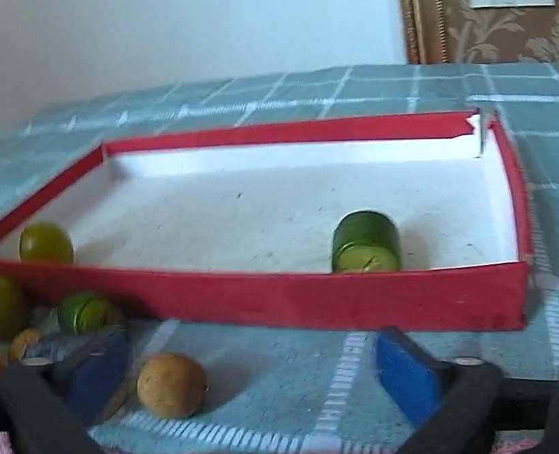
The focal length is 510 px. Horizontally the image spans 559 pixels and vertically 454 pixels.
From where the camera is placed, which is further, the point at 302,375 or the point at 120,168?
the point at 120,168

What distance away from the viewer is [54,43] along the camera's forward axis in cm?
88.8

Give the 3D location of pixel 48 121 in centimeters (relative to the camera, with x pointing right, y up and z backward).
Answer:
(-33.0, 15.0, -66.6)

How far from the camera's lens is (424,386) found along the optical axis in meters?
0.099

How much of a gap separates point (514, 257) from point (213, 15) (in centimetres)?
79.9

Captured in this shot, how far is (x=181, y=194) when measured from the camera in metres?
0.355

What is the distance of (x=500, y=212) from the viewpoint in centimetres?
25.9

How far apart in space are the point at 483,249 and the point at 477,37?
68.5 cm

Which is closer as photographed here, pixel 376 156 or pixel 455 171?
pixel 455 171

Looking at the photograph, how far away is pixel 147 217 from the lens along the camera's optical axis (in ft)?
1.097

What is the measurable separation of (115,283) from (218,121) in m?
0.325

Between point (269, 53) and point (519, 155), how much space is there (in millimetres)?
649

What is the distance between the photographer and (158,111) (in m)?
0.605

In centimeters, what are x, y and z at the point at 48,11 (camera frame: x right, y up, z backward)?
(-44.8, 42.2, -85.7)

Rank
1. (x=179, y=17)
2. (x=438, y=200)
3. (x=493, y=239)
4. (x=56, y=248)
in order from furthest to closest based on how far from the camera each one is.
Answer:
(x=179, y=17) → (x=438, y=200) → (x=56, y=248) → (x=493, y=239)

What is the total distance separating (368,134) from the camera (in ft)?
1.144

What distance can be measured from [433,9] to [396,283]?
2.371 feet

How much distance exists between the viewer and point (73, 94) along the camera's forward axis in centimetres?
93.4

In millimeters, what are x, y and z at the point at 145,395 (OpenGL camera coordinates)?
(-48, -61, -173)

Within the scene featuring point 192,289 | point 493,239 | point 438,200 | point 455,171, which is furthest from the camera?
point 455,171

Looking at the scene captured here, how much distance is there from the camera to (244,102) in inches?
22.39

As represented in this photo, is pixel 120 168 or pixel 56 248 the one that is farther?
pixel 120 168

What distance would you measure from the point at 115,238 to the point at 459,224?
0.682ft
